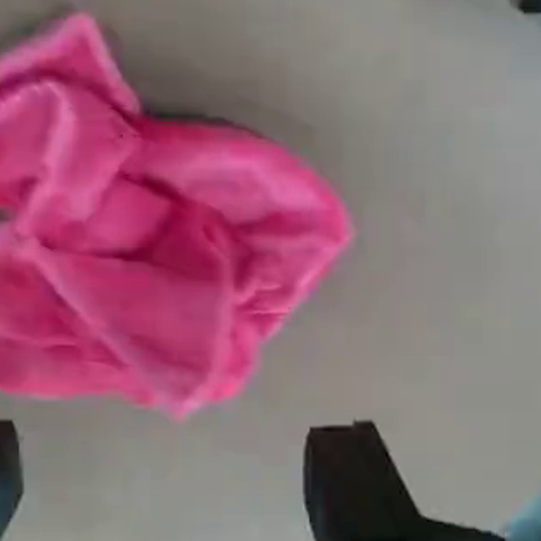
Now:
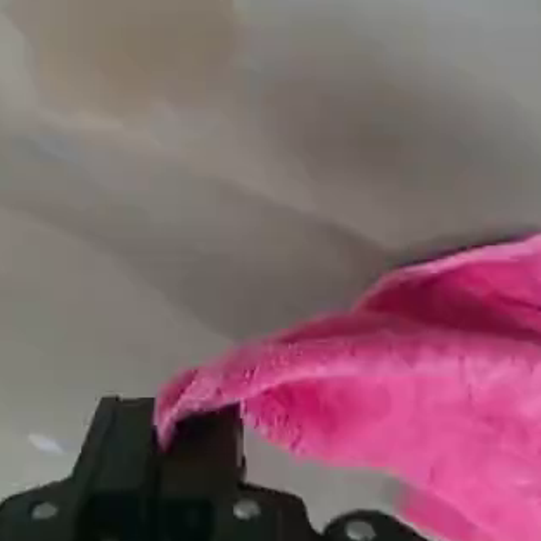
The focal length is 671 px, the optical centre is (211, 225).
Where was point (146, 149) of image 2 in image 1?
out of view
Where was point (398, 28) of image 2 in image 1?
out of view
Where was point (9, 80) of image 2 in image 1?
out of view
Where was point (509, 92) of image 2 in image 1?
out of view
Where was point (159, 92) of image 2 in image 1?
out of view
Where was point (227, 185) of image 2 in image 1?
out of view
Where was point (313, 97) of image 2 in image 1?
out of view
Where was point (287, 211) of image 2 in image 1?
out of view
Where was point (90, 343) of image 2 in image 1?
out of view
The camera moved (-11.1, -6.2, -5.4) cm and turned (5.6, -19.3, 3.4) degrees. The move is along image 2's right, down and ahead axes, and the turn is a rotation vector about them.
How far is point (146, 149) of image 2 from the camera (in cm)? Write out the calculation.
In image 1: out of view, so can't triangulate
Depth by eye ≈ 28.5 cm
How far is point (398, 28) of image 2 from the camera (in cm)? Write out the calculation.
In image 1: out of view, so can't triangulate
Depth by eye ≈ 24.9 cm
